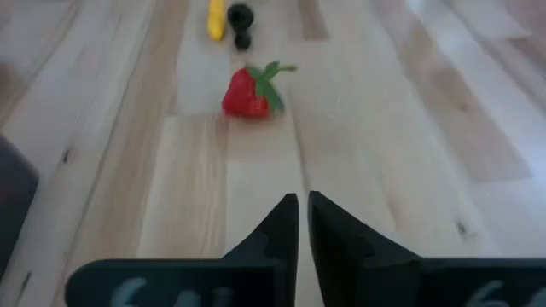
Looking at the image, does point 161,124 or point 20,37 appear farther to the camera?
point 20,37

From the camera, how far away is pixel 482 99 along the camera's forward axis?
194 millimetres

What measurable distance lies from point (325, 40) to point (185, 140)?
15.1cm

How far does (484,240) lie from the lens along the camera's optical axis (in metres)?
0.14

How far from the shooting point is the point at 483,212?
0.14 metres

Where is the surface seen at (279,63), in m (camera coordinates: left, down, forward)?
(-0.003, -0.075, 0.223)

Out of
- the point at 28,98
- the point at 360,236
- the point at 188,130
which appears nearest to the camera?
the point at 360,236

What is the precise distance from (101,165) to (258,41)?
0.524 ft

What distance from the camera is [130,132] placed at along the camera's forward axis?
18.3 cm

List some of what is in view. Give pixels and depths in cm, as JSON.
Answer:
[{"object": "banana", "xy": [217, 20], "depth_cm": 24.9}]

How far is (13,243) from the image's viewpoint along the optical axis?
5.36 inches

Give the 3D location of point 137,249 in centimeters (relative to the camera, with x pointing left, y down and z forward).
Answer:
(6.9, 4.6, 13.7)

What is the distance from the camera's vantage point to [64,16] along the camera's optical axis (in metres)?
0.28

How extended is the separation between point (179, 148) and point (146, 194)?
35mm

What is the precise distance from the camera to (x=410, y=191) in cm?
15.3

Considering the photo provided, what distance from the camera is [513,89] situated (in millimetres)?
200

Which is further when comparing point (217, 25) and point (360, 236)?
point (217, 25)

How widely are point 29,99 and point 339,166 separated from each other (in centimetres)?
23.1
